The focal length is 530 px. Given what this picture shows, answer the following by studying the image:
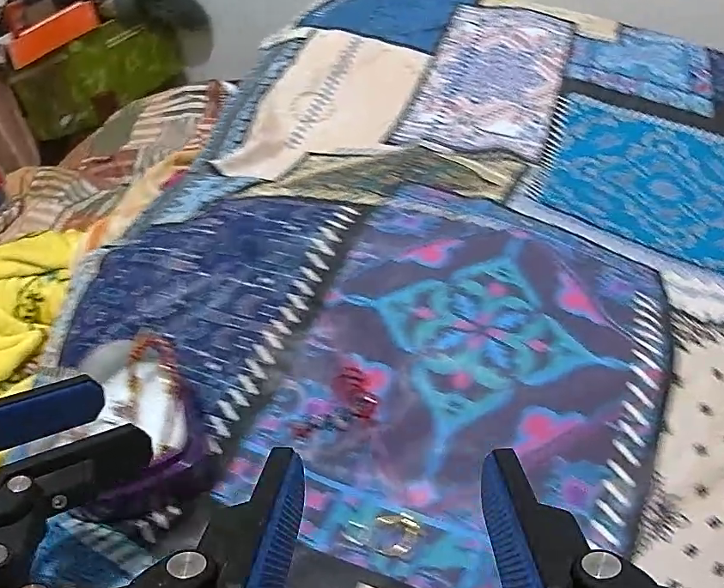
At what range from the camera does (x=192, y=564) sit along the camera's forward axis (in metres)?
0.073

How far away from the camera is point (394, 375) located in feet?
0.882

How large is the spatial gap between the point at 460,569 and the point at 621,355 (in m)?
0.134

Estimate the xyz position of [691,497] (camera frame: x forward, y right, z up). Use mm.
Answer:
(201, 155, -93)

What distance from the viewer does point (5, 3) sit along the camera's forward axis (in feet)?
4.268

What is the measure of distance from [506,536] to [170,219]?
385mm

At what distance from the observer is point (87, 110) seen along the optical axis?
1.422m

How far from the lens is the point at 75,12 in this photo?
121.5 cm

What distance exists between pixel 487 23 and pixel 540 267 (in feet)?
1.686

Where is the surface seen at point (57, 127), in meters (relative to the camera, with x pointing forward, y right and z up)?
(1.519, -1.028, 0.577)

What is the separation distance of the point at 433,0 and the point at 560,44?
207 millimetres

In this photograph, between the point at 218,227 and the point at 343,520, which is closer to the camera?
the point at 343,520

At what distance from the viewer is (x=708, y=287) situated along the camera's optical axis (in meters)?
0.322

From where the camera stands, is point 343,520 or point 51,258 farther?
point 51,258

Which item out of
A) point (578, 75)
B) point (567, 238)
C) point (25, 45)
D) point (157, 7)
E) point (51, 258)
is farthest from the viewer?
point (157, 7)

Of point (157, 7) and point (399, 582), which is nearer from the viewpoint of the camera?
point (399, 582)

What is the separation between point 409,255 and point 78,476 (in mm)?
226

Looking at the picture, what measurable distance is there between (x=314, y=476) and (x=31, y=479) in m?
0.147

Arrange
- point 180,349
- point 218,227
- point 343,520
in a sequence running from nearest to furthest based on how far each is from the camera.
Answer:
point 343,520
point 180,349
point 218,227

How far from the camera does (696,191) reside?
0.459m

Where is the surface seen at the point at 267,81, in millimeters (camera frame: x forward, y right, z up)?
(627, -120, 270)

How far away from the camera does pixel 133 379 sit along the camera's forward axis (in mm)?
271

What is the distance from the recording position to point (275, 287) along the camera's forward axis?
0.328 metres
